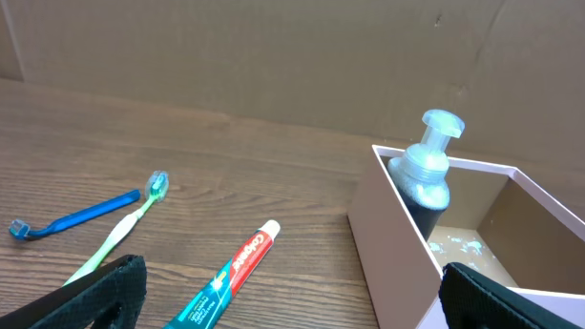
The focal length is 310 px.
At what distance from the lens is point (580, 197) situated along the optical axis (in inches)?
22.42

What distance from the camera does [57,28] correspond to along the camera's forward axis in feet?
1.65

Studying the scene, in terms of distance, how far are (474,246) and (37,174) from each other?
0.53m

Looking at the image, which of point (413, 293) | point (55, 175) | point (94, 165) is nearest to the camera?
point (413, 293)

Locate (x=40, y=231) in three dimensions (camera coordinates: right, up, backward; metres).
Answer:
(-0.232, -0.061, -0.282)

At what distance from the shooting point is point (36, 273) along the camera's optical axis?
255mm

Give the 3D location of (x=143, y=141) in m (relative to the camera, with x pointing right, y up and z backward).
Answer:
(-0.221, 0.034, -0.459)

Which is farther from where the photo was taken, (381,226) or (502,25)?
(502,25)

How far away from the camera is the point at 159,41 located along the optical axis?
521 mm

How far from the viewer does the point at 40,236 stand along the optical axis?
11.23 inches

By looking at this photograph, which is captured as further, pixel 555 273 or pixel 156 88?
pixel 156 88

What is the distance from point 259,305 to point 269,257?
0.187ft

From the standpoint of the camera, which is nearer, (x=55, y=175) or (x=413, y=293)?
(x=413, y=293)

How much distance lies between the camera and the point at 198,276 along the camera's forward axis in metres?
0.28

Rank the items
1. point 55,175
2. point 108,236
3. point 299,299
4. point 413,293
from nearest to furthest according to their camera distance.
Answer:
point 413,293
point 299,299
point 108,236
point 55,175

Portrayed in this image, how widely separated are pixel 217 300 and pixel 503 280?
0.31m

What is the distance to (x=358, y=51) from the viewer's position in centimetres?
54.4

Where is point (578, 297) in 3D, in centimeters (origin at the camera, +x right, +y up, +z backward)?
(18.7, -8.7, -20.1)

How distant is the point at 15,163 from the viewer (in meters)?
0.37

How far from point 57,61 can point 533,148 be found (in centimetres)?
95.0

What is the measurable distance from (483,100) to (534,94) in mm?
101

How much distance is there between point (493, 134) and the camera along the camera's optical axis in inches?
25.29

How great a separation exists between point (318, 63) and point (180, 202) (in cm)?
34.3
